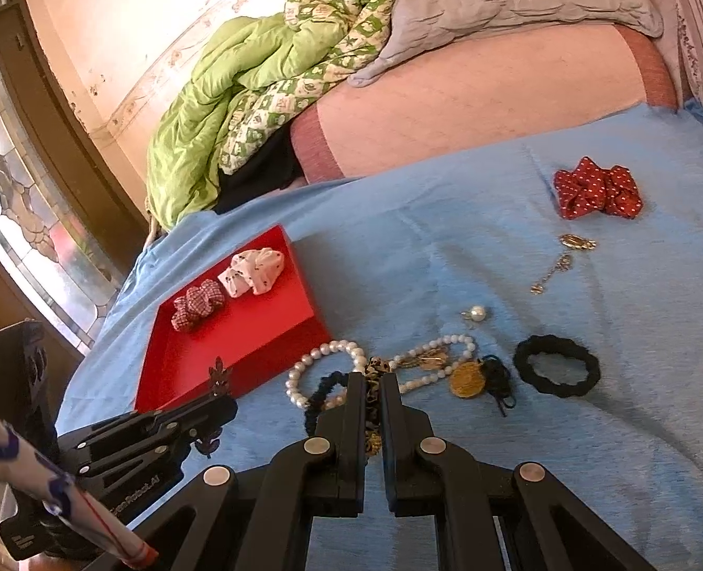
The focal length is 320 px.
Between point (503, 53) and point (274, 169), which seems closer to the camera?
point (503, 53)

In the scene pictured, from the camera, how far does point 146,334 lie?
46.6cm

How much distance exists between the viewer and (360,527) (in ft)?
0.478

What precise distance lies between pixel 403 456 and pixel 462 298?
0.195 m

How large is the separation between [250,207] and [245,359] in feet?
1.416

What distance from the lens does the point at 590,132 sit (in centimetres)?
35.7

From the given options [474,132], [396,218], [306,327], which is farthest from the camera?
[474,132]

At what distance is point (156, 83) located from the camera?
797 mm

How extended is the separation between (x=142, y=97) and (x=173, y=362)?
1.062m

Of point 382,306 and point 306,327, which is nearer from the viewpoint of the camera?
point 306,327

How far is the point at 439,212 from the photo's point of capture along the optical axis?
355mm

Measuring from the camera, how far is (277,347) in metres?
0.263

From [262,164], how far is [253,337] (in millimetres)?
492

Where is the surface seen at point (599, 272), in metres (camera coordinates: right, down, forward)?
(0.193, -0.012, 0.196)

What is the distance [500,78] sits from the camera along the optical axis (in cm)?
41.8

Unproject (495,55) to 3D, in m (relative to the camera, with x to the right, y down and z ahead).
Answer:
(0.239, -0.398, 0.406)

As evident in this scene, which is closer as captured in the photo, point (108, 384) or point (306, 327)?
point (306, 327)

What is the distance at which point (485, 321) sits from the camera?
0.727ft

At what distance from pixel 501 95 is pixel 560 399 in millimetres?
500

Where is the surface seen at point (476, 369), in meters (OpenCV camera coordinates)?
(0.080, 0.053, 0.190)

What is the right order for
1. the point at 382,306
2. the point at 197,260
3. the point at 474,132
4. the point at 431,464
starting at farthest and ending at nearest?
the point at 197,260, the point at 474,132, the point at 382,306, the point at 431,464

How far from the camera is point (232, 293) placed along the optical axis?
385 mm

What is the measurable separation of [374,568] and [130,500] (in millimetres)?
126
